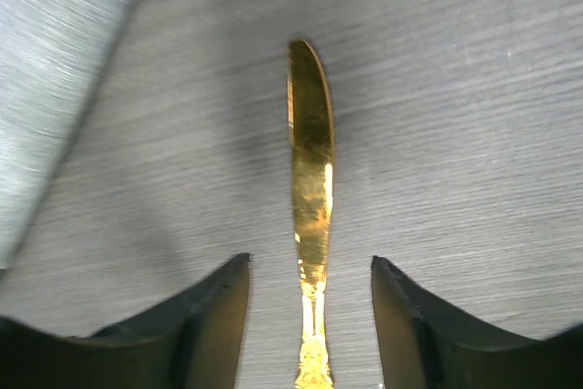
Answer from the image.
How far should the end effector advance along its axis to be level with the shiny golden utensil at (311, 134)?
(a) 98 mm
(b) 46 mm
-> b
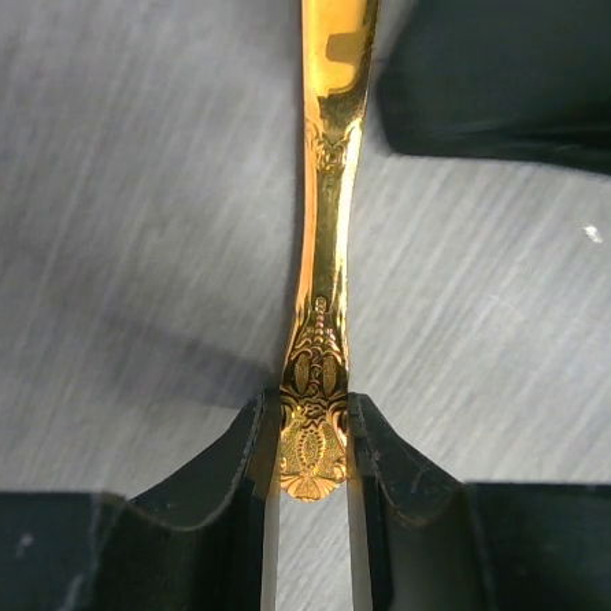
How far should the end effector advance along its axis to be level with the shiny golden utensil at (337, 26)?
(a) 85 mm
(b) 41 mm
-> b
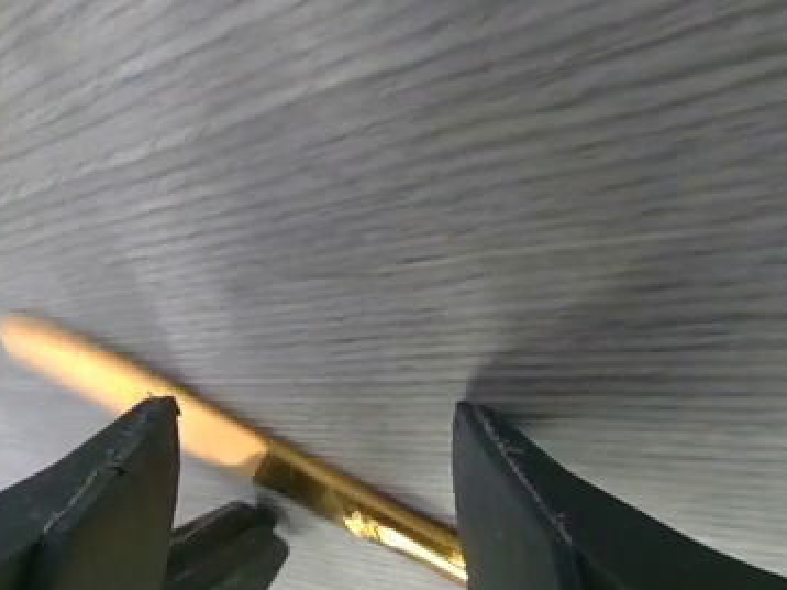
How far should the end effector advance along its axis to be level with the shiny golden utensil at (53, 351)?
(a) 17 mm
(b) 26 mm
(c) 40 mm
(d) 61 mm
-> d
